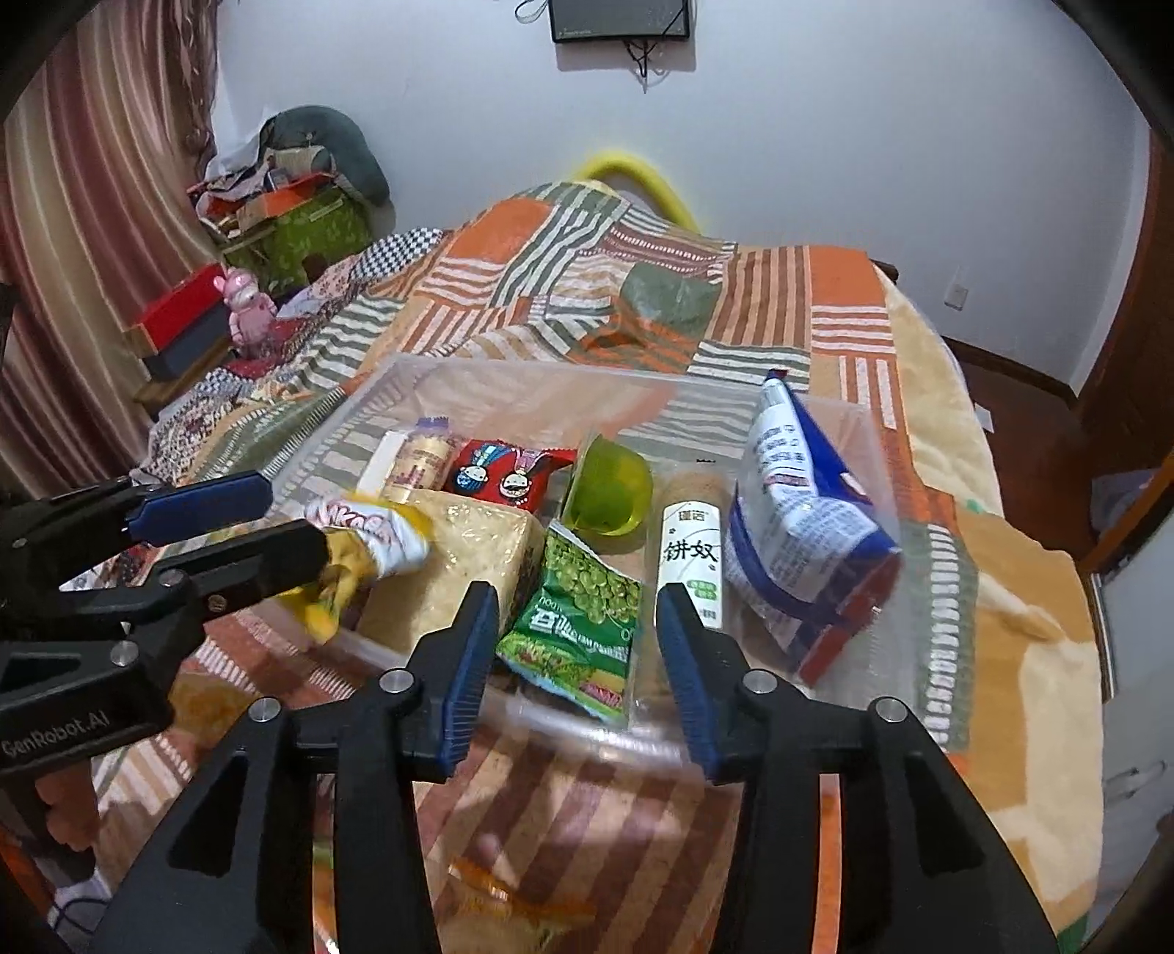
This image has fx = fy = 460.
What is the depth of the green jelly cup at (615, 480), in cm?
17.1
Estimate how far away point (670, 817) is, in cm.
10.9
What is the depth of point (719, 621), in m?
0.13
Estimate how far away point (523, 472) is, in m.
0.18
